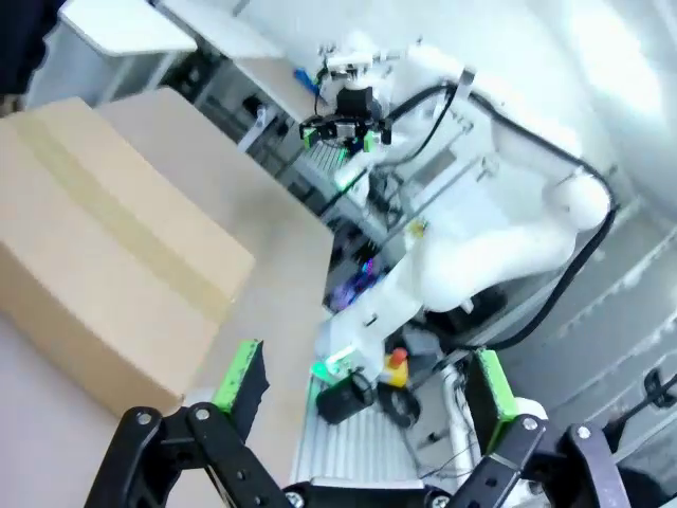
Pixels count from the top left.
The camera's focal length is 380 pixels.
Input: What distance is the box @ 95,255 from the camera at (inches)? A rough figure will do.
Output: 12
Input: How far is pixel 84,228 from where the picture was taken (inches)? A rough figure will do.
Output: 12
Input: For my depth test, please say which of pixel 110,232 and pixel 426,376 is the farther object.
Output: pixel 426,376
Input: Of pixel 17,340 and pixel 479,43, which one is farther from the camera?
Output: pixel 479,43
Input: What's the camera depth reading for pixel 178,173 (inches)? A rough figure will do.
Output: 26
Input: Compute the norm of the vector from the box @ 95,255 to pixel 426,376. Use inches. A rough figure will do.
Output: 38
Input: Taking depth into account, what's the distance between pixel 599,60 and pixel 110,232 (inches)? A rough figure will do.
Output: 116
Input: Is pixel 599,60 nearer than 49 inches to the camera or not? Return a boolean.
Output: false
